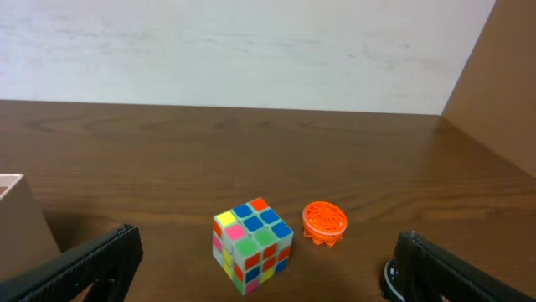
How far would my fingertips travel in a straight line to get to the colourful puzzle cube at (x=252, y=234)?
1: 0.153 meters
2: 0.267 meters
1
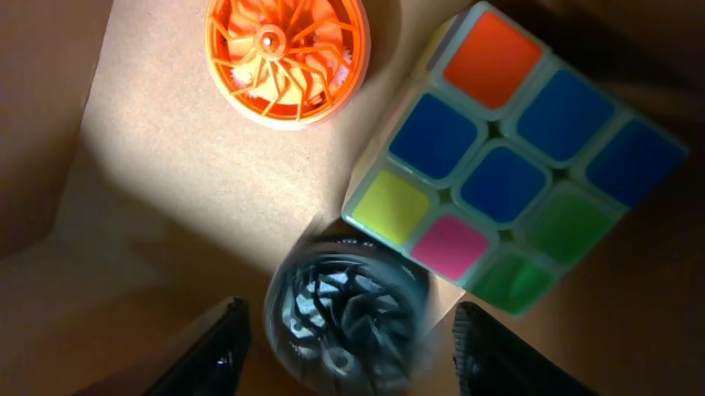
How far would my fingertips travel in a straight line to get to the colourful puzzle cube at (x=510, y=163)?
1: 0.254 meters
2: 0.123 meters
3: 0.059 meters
3
